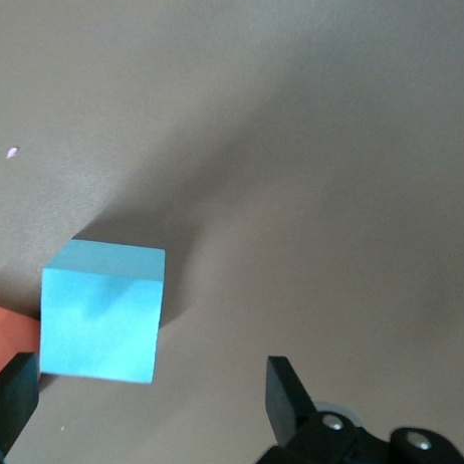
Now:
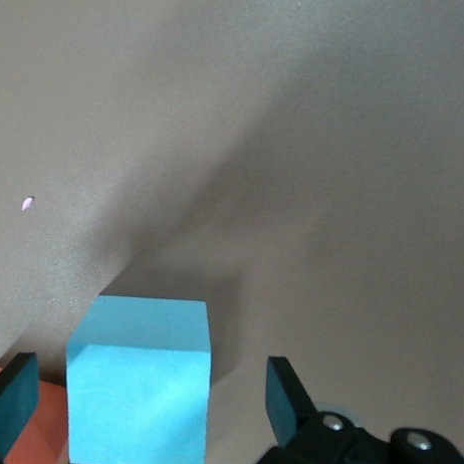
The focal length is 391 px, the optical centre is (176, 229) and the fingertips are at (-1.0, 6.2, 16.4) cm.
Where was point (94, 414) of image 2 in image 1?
[63, 330]
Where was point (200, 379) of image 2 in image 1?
[153, 304]
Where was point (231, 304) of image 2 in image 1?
[188, 254]
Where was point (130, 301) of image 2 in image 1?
[99, 246]
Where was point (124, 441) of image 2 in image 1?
[86, 353]
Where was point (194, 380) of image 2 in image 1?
[148, 305]
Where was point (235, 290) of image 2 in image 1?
[193, 243]
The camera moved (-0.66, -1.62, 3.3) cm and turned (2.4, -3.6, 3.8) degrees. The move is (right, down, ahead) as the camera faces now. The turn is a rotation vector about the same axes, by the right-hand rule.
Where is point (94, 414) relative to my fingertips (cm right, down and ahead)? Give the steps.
Match in image 1: (63, 330)
Lens distortion: small
Corrected for the turn = (63, 330) rotated by (-2.4, 3.6, -3.8) degrees = (95, 352)
Parallax in y = 352 - 414 = -62 px
Pixels from centre = 352 - 229 = 123 px
Depth = (focal length · move down - pixels from centre · move ahead) / parallax = (391 · (-1.62) - 123 · 3.3) / (-62) = (-633.42 - 405.9) / (-62) = -1039.32 / (-62) = 16.8 cm
Right of the camera = (x - centre x) · depth / focal length = (94 - 176) · 16.8 / 391 = -3.5 cm
Down from the camera = (y - centre y) · depth / focal length = (414 - 229) · 16.8 / 391 = 7.9 cm
From the fingertips = (right, down, depth) - fingertips = (-3.5, 7.9, 16.8) - (-1.0, 6.2, 16.4) = (-2.5, 1.7, 0.4) cm
If I closed now, would that point be between the fingertips? maybe
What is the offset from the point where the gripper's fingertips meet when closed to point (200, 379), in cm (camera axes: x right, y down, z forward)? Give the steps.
Match in image 1: (153, 304)
Lens distortion: small
Corrected for the turn = (153, 304) rotated by (-2.4, 3.6, -3.8) degrees = (183, 322)
Parallax in y = 322 - 379 = -57 px
Pixels from centre = 322 - 229 = 93 px
Depth = (focal length · move down - pixels from centre · move ahead) / parallax = (391 · (-1.62) - 93 · 3.3) / (-57) = (-633.42 - 306.9) / (-57) = -940.32 / (-57) = 16.5 cm
Right of the camera = (x - centre x) · depth / focal length = (200 - 176) · 16.5 / 391 = 1.0 cm
Down from the camera = (y - centre y) · depth / focal length = (379 - 229) · 16.5 / 391 = 6.3 cm
From the fingertips = (right, down, depth) - fingertips = (1.0, 6.3, 16.5) - (-1.0, 6.2, 16.4) = (2.0, 0.1, 0.1) cm
If I closed now, would that point be between the fingertips? maybe
